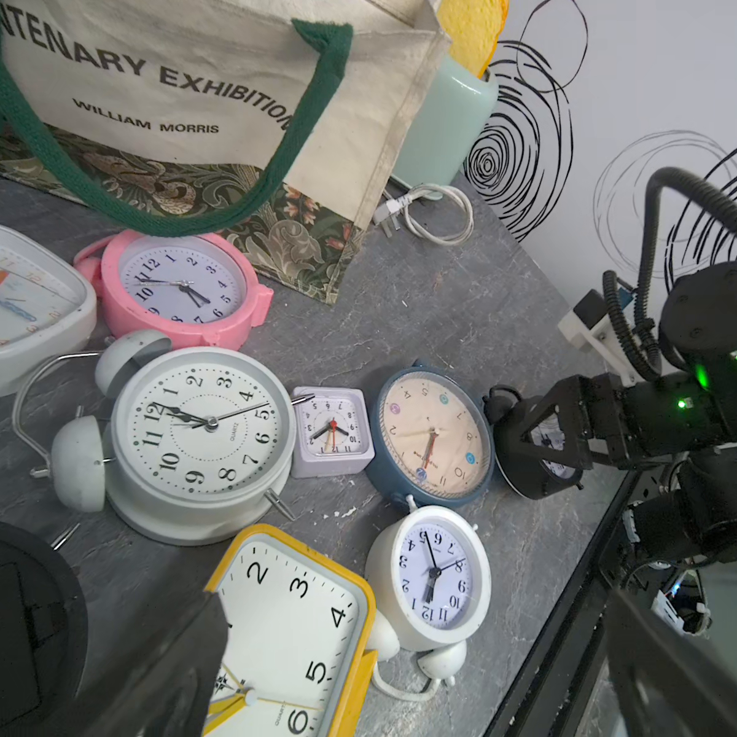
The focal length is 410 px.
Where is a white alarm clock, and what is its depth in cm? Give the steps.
Pixel: (331, 451)
Endpoints: (332, 387), (332, 475)
Span in the image = 475 − 387 = 88 px
Physical span ≈ 6.6 cm
Depth = focal length × physical span ÷ span in the image = 410 × 6.6 ÷ 88 = 30.8 cm
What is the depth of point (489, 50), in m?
0.502
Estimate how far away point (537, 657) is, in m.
0.342
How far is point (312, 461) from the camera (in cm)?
30.0
